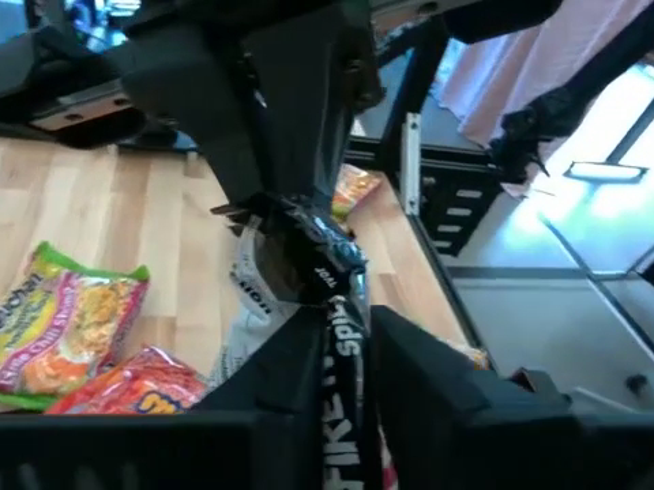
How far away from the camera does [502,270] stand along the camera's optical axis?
2162 millimetres

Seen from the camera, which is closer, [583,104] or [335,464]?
[335,464]

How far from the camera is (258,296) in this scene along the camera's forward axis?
0.115m

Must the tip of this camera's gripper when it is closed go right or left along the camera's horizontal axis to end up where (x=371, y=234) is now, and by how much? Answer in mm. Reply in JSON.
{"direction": "right", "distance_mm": 56}

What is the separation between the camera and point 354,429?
85 millimetres

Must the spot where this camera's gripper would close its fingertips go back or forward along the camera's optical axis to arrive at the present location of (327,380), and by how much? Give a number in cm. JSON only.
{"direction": "back", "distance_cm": 2.2}

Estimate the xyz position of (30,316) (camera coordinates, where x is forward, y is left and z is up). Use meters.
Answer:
(0.363, 0.255, -0.061)

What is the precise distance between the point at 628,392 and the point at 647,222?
143.2cm

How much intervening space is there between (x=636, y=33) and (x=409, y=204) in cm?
38.8

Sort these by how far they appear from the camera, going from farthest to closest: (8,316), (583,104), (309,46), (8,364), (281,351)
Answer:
(583,104), (8,316), (8,364), (309,46), (281,351)

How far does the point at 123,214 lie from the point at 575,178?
3256 mm

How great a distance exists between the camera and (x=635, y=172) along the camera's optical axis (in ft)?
11.170

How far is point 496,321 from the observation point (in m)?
1.875

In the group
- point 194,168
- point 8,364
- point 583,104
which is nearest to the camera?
point 8,364

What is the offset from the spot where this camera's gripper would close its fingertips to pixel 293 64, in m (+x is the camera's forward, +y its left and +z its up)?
(0.006, 0.013, 0.068)

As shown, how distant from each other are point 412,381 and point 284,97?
0.268 feet

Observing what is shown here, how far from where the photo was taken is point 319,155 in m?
0.124

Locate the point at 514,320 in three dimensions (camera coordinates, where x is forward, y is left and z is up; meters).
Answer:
(1.908, -0.792, -0.321)

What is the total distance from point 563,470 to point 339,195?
1.888ft

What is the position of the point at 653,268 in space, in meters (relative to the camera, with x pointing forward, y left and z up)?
(2.349, -1.682, -0.123)

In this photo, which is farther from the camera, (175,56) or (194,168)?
(194,168)

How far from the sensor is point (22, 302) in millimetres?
372

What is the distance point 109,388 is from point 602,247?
2.754m

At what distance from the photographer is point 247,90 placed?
0.128m

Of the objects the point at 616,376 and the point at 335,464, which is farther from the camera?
the point at 616,376

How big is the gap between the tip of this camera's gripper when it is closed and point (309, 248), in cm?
2.2

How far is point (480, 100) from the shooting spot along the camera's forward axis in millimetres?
2755
